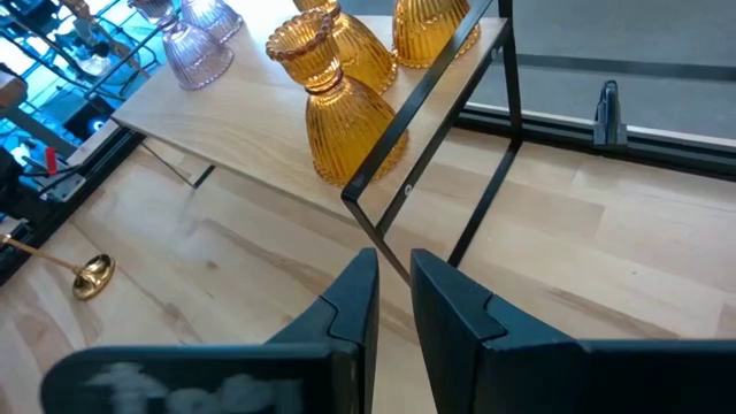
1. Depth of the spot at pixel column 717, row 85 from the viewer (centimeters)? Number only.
127.0
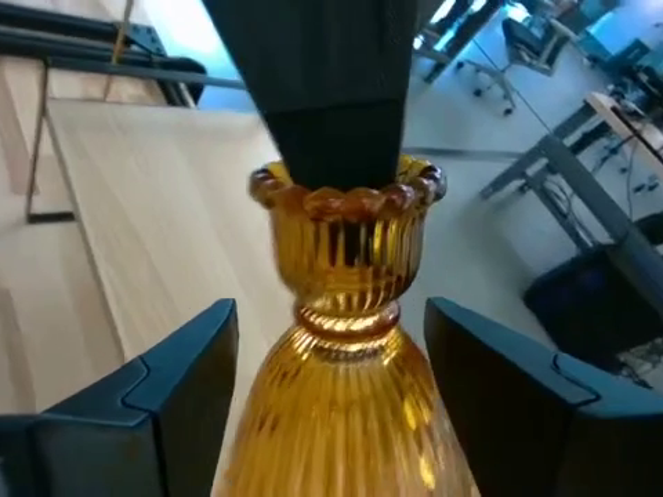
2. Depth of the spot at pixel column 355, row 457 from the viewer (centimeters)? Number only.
9.5
